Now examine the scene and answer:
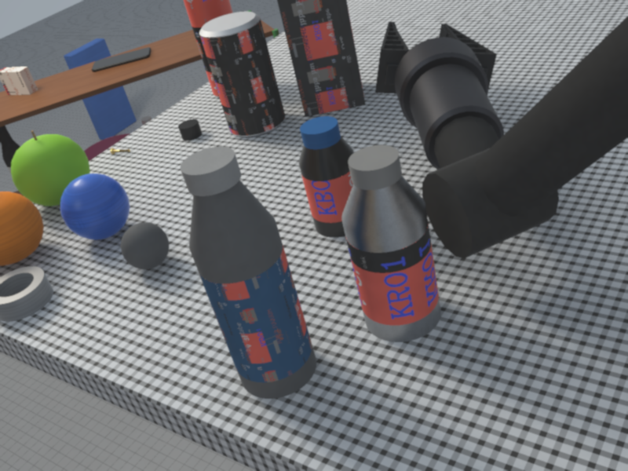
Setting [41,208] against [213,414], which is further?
[41,208]

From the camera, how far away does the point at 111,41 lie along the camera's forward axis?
4.337 m

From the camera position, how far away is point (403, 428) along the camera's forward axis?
386 millimetres

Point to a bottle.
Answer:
(246,277)

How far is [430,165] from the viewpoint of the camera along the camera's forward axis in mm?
622

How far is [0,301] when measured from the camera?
1.809 feet

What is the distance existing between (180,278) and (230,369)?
0.417 feet

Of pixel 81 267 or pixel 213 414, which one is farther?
pixel 81 267

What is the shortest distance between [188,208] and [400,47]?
0.248 metres

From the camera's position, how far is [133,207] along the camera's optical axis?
67.8 centimetres

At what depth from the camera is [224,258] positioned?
1.199ft

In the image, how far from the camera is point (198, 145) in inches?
30.23

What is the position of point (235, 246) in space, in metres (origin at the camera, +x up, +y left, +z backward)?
(-0.006, 0.042, -0.364)

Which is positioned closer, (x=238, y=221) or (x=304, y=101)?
(x=238, y=221)

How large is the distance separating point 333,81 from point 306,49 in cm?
4.6

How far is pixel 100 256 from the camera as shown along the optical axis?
614mm

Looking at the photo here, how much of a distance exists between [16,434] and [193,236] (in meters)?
1.447

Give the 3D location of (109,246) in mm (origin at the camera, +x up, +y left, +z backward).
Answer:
(-10, 189, -624)
